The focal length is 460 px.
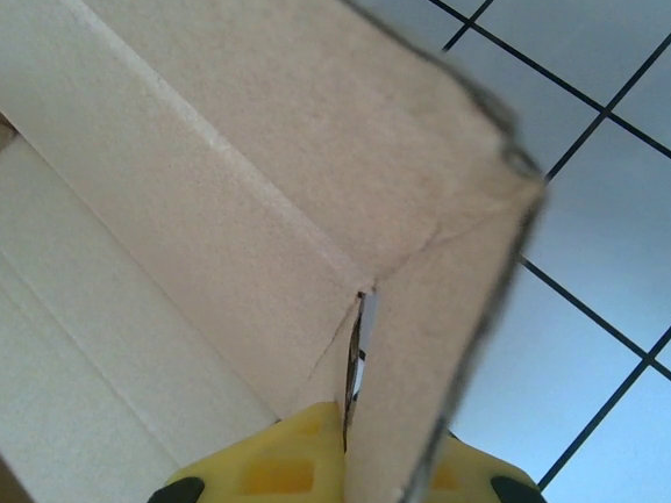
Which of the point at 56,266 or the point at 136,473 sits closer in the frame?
the point at 136,473

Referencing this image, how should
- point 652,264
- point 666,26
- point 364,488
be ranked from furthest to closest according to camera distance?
point 666,26 > point 652,264 > point 364,488

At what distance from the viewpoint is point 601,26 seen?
10.97 inches

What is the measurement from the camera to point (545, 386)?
243 millimetres

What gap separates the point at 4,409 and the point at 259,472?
0.300 meters

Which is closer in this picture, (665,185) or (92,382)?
(665,185)

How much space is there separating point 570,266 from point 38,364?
326 millimetres

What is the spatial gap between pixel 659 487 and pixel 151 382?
0.278 metres

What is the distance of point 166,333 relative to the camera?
10.76 inches

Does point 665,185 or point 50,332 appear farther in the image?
point 50,332

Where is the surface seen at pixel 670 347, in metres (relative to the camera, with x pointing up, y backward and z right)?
(-0.051, -0.238, 0.176)

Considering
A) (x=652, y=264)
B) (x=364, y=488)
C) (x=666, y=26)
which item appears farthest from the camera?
(x=666, y=26)

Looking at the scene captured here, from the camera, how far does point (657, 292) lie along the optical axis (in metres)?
0.244

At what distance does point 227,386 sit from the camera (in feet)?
0.853

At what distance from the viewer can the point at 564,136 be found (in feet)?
0.882

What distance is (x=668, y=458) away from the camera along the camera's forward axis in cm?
22.8

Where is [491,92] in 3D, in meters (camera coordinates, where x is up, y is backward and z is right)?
(0.096, -0.278, 0.094)

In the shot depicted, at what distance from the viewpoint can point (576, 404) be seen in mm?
239

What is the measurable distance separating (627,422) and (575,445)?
0.029 metres

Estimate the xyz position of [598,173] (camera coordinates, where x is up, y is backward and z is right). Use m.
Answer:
(0.044, -0.262, 0.150)

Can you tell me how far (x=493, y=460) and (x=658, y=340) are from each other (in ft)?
0.749

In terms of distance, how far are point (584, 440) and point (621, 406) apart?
2.7cm

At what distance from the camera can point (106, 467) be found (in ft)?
0.881
